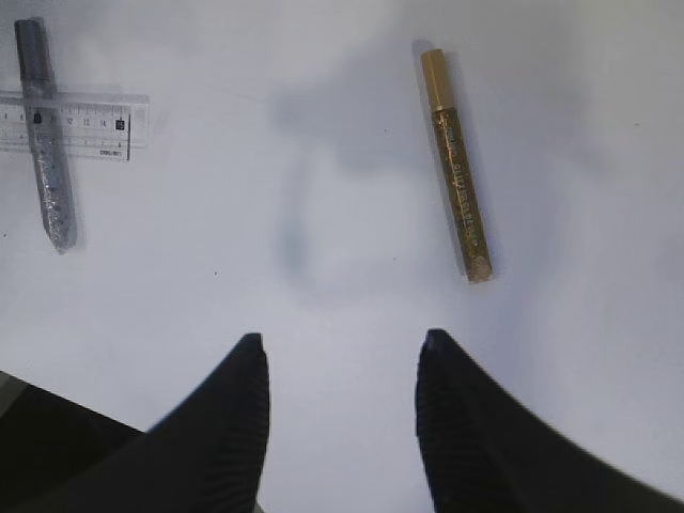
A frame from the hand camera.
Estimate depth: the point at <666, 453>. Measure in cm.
30.4 cm.
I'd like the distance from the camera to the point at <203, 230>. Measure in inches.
12.0 in.
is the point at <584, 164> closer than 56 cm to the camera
Yep.
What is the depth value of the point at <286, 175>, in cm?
29.9 cm.
